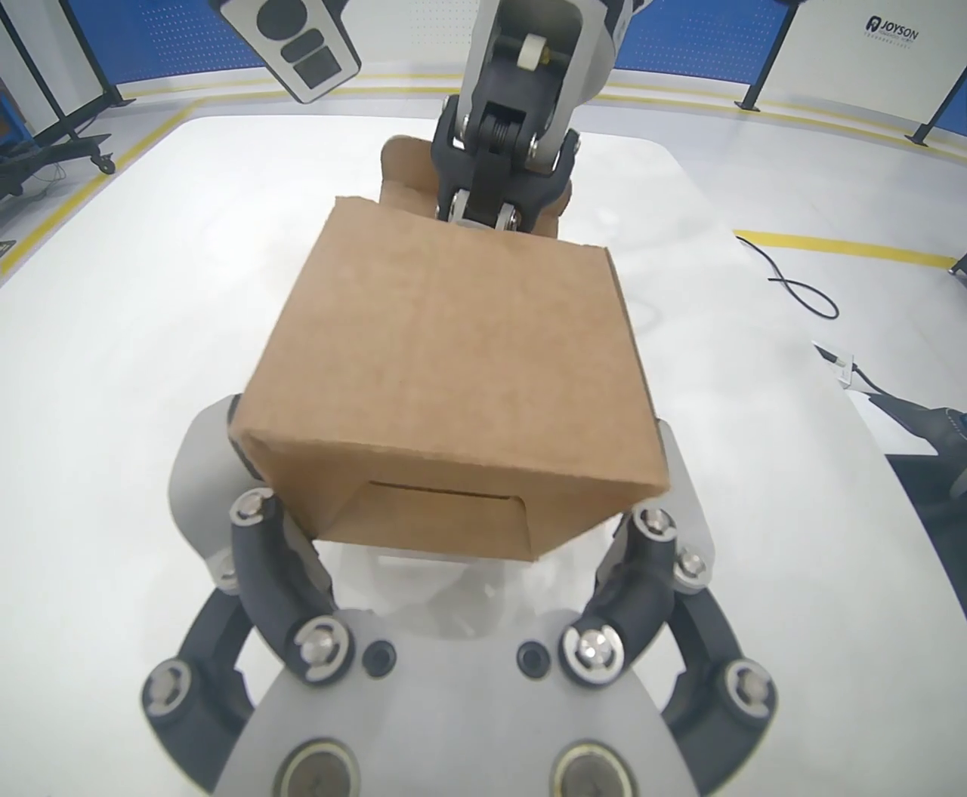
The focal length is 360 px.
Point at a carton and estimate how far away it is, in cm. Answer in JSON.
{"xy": [452, 363], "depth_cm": 7.7}
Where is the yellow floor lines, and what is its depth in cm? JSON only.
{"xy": [830, 244], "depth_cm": 136.4}
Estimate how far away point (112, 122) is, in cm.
214.2
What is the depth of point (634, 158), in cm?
39.7
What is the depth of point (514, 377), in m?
0.08
